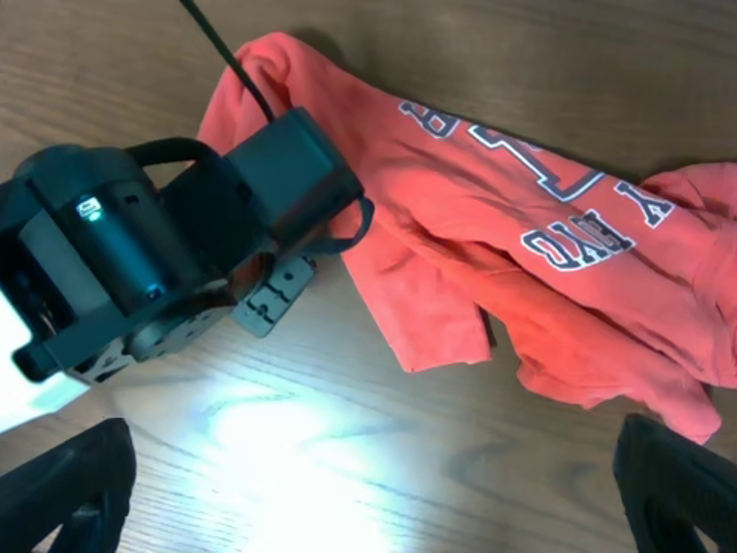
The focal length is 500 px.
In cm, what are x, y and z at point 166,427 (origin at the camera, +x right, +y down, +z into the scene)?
(-18.8, 14.1, 46.4)

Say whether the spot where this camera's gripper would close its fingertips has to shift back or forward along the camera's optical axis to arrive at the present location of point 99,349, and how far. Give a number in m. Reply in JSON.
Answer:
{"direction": "forward", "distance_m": 0.065}

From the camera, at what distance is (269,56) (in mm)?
419

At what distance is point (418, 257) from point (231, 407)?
221mm

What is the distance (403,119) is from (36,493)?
403mm

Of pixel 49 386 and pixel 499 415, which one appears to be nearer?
pixel 49 386

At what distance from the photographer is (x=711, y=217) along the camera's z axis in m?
0.39

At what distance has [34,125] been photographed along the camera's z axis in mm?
478

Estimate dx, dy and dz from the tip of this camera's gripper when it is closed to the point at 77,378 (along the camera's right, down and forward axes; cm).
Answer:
(-9.8, 0.0, 7.2)

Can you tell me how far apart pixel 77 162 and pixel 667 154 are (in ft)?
1.48

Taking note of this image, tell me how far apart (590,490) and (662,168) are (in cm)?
28.9

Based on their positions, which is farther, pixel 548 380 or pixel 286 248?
pixel 548 380

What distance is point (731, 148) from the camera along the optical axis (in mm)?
427

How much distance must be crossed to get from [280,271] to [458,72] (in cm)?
24.8

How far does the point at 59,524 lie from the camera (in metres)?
0.07

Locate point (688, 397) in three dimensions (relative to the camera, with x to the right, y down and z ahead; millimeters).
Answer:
(252, 95, 388)

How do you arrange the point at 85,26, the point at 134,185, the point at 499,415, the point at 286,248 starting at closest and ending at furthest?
the point at 134,185 < the point at 286,248 < the point at 499,415 < the point at 85,26

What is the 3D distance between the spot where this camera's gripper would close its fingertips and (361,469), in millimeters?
380

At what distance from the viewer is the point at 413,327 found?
42.4 centimetres

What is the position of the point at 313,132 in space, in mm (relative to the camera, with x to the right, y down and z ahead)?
(-25, -66, 229)

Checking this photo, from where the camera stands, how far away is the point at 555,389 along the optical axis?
1.358 ft

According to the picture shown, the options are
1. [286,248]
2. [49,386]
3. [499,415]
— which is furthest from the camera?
[499,415]

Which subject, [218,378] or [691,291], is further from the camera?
[218,378]

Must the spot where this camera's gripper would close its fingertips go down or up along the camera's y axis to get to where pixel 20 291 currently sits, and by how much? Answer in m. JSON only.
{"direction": "up", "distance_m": 0.030}

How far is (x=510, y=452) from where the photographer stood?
438 millimetres

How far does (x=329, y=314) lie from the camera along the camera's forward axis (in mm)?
453

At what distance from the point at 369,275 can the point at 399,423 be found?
137 millimetres
